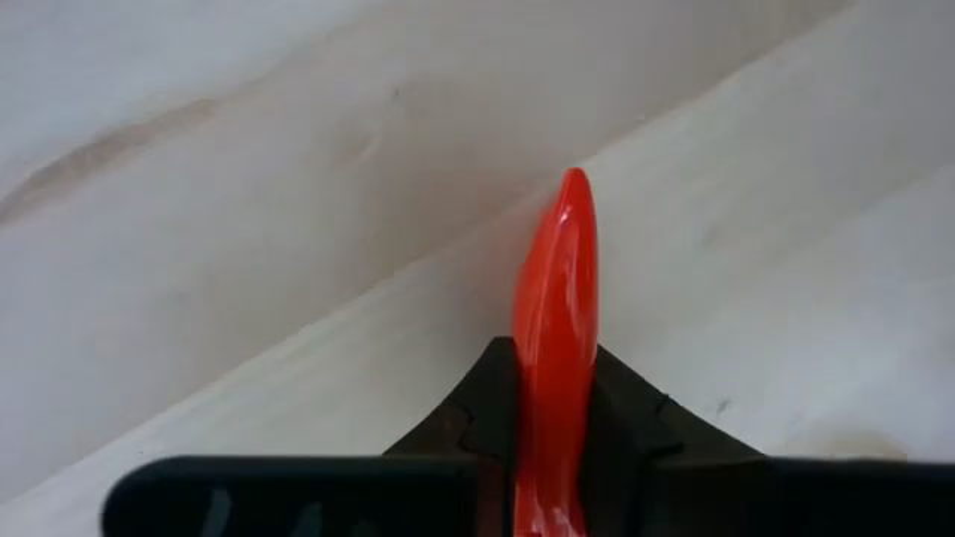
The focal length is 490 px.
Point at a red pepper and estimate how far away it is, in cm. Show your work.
Location: (555, 343)
Endpoints: (517, 352), (596, 352)
Size in the image = 596 - 517 = 79 px
Actual size ≈ 1.4 cm
Distance from the camera = focal length * actual size / size in the image = 490 * 1.4 / 79 = 8.7 cm
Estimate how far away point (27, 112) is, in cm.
8.2
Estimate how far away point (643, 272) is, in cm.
11.0
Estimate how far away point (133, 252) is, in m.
0.089
